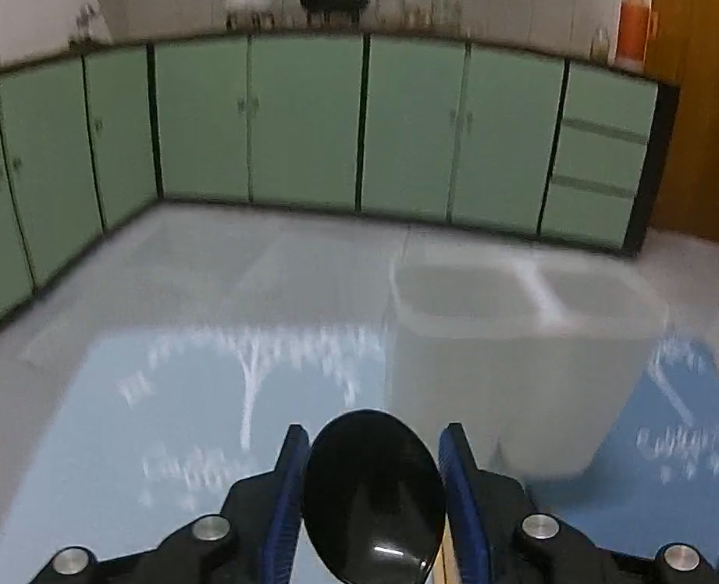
distance from camera to pixel <161, 532> - 228 mm
distance from camera to pixel <191, 359> - 361 mm
distance from camera to pixel <163, 506> - 244 mm
distance from camera to pixel <705, 313> - 1473 mm
